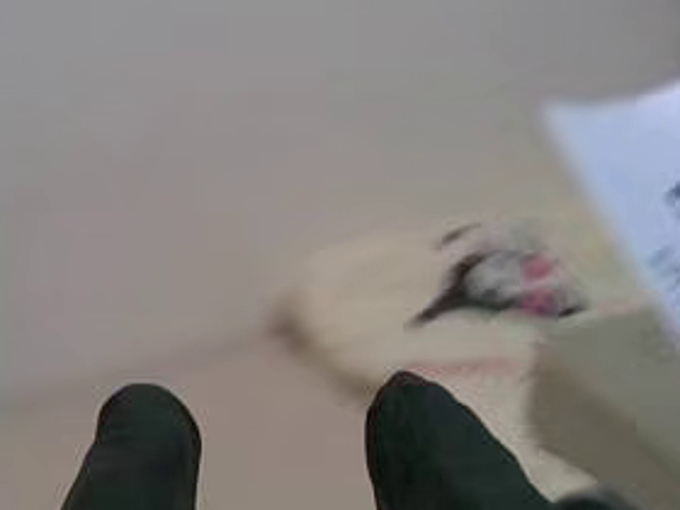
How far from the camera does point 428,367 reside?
3.008 ft

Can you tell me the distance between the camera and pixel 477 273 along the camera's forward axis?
1.079 meters

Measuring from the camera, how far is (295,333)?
106.0 centimetres

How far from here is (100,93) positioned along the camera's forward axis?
0.907m

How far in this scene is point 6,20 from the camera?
84.8 centimetres

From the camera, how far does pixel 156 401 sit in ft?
0.325
